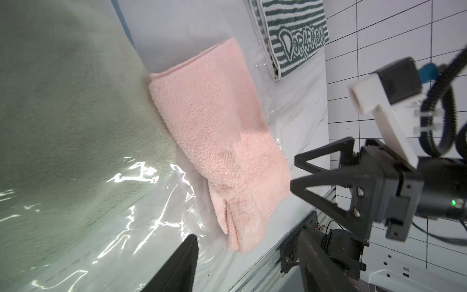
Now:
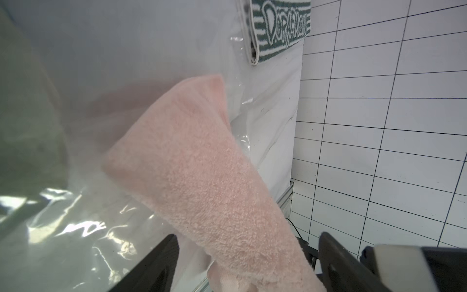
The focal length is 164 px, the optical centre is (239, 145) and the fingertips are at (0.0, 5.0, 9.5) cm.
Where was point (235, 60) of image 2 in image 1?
[261, 80]
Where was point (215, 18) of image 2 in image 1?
[244, 55]
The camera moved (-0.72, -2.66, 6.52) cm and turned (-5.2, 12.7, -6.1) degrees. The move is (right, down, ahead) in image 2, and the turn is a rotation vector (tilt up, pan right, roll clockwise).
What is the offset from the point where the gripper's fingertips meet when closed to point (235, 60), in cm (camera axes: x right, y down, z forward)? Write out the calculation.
Same point in image 1: (261, 80)
Lens distortion: small
Without the rotation = (261, 80) rotated by (5.2, -12.7, 6.1) degrees = (232, 64)
Disparity in y = 64 - 60 = 4 px, too small to triangulate
Depth by eye ≈ 27.1 cm
Right of the camera ≈ -0.7 cm
Down from the camera ≈ -13.3 cm
Offset = (right, down, depth) - fingertips = (-0.7, -13.3, 27.1) - (0.0, 5.0, 9.5) = (-0.7, -18.3, 17.6) cm
Is that point where the fingertips would close? no
